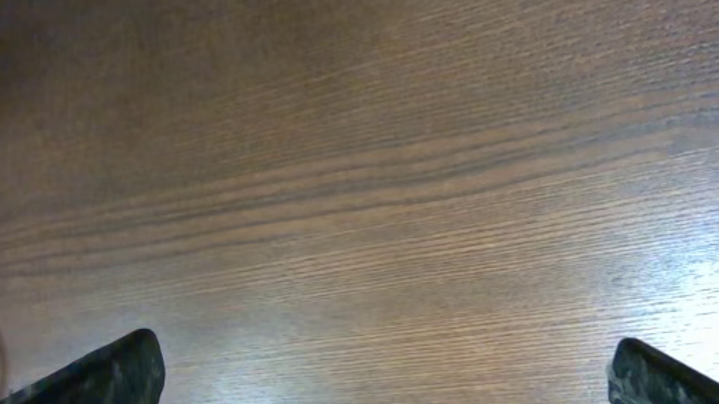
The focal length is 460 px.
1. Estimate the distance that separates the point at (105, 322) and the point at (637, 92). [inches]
12.6 in
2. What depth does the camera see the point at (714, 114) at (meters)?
0.177 m
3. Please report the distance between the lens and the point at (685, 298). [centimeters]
19.8 cm
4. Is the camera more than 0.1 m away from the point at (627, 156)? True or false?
true
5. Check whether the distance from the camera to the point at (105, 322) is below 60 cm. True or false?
true
